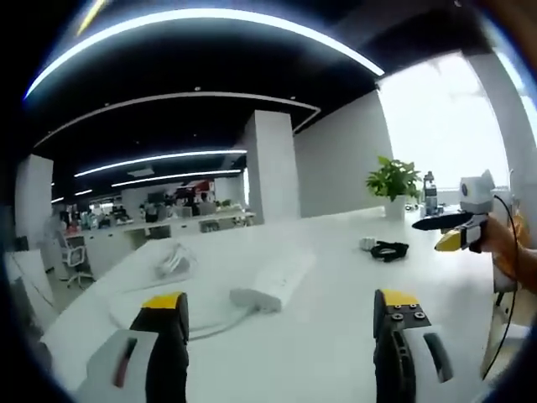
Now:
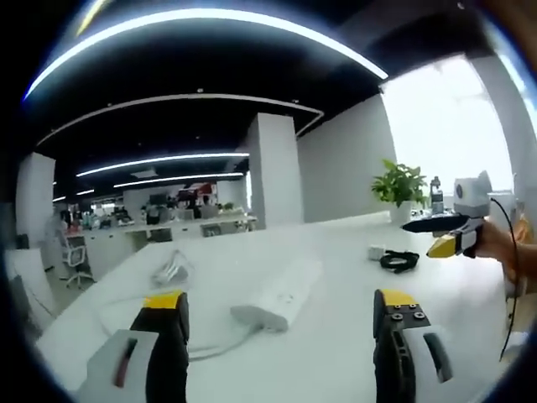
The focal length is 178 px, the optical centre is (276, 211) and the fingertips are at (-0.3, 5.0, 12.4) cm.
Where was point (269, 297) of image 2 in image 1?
[265, 281]
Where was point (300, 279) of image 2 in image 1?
[294, 265]
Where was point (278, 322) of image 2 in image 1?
[273, 303]
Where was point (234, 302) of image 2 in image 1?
[233, 286]
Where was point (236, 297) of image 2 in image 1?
[234, 284]
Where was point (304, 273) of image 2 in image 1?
[298, 260]
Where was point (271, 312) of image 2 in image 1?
[267, 294]
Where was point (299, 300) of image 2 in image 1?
[293, 283]
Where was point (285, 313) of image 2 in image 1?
[280, 294]
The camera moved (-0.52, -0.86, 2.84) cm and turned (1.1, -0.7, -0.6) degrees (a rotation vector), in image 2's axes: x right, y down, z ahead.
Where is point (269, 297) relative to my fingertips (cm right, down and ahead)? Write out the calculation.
Match in image 1: (265, 281)
Lens distortion: too large to triangulate
Estimated depth ≈ 23.8 cm
Right of the camera ≈ -1.0 cm
Down from the camera ≈ 12.6 cm
From the fingertips = (right, down, depth) − fingertips = (-1.0, 12.6, 23.8) − (-0.3, 5.0, 12.4) = (-0.7, 7.6, 11.4) cm
Between the fingers? no
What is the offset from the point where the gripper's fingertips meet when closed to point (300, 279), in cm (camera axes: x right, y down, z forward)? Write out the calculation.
Match in image 1: (294, 265)
Lens distortion: too large to triangulate
Estimated depth ≈ 29.2 cm
Right of the camera ≈ 4.2 cm
Down from the camera ≈ 11.8 cm
From the fingertips = (right, down, depth) − fingertips = (4.2, 11.8, 29.2) − (-0.3, 5.0, 12.4) = (4.5, 6.8, 16.8) cm
Between the fingers? no
